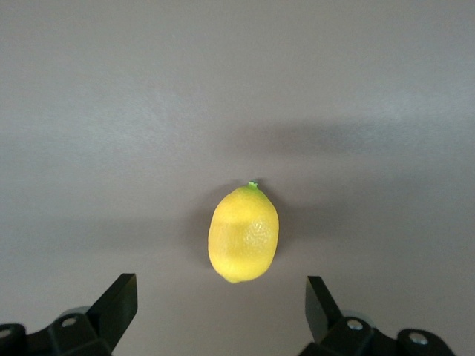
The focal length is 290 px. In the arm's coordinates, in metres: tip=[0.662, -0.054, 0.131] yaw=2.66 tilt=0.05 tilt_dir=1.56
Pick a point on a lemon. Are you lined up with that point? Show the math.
Lemon: pixel (243, 236)
Where the gripper would land: (225, 242)
Error right in the picture ≈ 0.016 m
Error up in the picture ≈ 0.005 m
Picture right, in the arm's axes = (cos(yaw), sin(yaw)) = (cos(2.66), sin(2.66)) = (-0.886, 0.463)
Picture up, in the arm's axes = (-sin(yaw), cos(yaw)) = (-0.463, -0.886)
Move = error right × picture right + error up × picture up = 0.016 × (-0.886, 0.463) + 0.005 × (-0.463, -0.886) = (-0.016, 0.003) m
Goal = tip + move = (0.662, -0.054) + (-0.016, 0.003) = (0.646, -0.051) m
Distance to move = √((-0.016)² + 0.003²) = 0.016 m
Lined up (within 0.02 m)? 0.016 < 0.02, so yes
